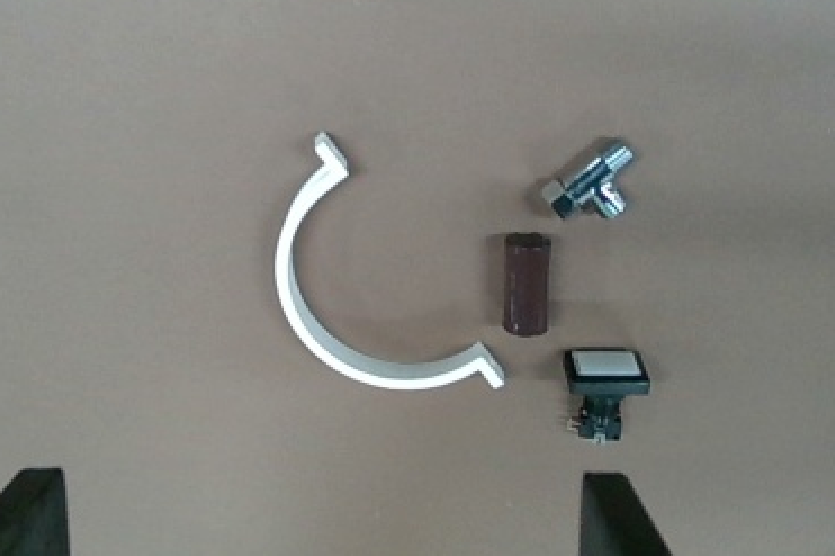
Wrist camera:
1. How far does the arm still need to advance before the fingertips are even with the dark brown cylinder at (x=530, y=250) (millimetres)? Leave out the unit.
375
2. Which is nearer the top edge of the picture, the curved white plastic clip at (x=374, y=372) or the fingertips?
the curved white plastic clip at (x=374, y=372)
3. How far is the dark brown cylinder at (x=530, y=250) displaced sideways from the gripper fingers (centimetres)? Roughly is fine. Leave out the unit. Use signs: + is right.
+10
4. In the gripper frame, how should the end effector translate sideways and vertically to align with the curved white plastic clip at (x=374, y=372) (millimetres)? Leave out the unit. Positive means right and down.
+7, +92
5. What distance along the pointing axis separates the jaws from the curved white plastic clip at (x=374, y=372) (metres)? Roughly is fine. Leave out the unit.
0.40
